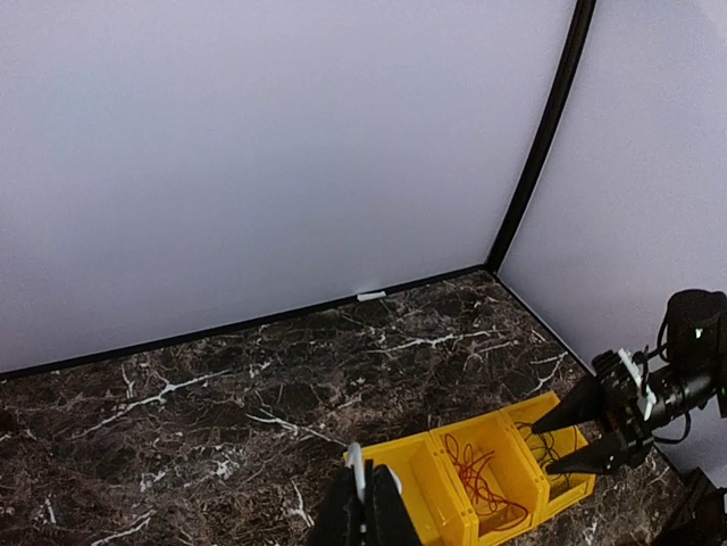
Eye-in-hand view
viewer distance to point (233, 80): 43.8 centimeters
point (450, 191) depth estimate: 76.4 centimeters
depth reading for point (314, 226): 65.5 centimeters
distance camera to point (261, 344): 65.1 centimeters
